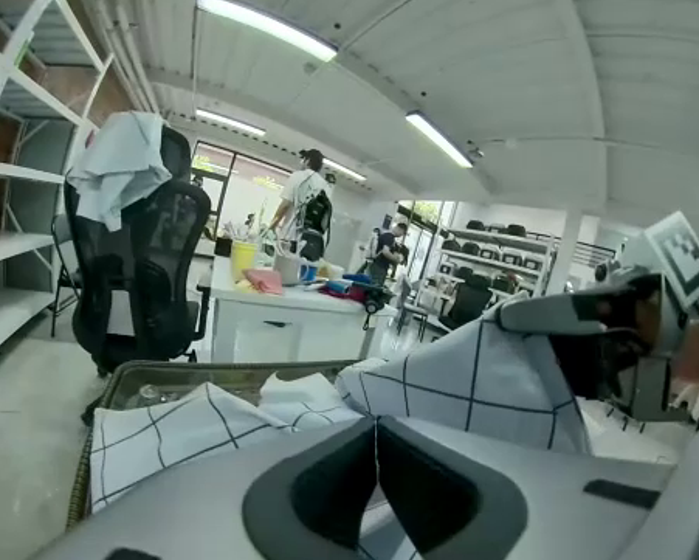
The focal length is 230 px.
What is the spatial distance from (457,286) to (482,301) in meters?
0.519

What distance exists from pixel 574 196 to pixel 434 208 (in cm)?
275.3

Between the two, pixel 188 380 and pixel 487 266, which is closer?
pixel 188 380

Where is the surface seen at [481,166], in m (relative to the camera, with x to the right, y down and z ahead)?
(2.018, -1.835, 3.196)

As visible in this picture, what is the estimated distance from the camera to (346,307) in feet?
2.345

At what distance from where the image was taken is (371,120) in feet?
10.051

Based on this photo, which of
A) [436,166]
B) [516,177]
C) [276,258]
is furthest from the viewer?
[436,166]

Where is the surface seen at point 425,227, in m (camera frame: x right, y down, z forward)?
(1.631, -1.173, 4.894)

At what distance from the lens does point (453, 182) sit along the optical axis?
4.137 metres

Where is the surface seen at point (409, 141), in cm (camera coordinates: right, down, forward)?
(88.9, -215.6, 331.2)

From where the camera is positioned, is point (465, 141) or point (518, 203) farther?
point (518, 203)

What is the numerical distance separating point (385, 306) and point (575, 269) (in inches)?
195.61

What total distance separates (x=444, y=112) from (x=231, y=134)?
4146mm

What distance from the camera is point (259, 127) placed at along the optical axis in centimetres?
359.7

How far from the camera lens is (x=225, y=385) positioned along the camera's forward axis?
37.8 centimetres

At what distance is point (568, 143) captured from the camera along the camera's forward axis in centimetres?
174.5

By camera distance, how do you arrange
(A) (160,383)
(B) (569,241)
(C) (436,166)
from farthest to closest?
(C) (436,166)
(B) (569,241)
(A) (160,383)

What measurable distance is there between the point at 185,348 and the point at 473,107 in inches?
126.56

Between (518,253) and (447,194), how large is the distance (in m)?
1.988

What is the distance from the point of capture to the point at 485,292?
2944 millimetres

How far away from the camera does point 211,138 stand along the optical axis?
4.164 meters

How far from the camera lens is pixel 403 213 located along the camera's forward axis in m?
5.233

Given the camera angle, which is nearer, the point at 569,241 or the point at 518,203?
the point at 569,241
